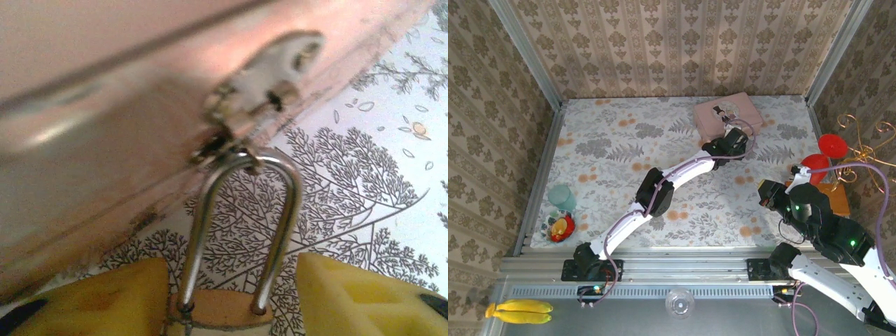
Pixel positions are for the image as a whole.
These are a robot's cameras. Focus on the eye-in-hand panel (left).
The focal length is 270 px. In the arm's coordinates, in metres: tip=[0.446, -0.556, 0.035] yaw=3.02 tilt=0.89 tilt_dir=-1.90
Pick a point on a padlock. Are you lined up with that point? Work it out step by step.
Padlock: at (217, 311)
Going straight down, the gripper lands at: (226, 269)
Error right in the image ≈ -0.006 m
Error up in the image ≈ -0.013 m
Image right, in the arm's axes = (cos(yaw), sin(yaw)) = (cos(3.02), sin(3.02)) = (-0.993, 0.121)
Image up, in the arm's axes = (-sin(yaw), cos(yaw)) = (-0.121, -0.993)
Move = error right * image right + error up * image up = -0.006 * (-0.993, 0.121) + (-0.013) * (-0.121, -0.993) = (0.008, 0.012) m
Target = tip + move = (0.446, -0.556) + (0.008, 0.012) = (0.454, -0.544) m
Length of the move = sqrt(0.008^2 + 0.012^2) = 0.014 m
Lined up (within 0.02 m)? 0.014 < 0.02, so yes
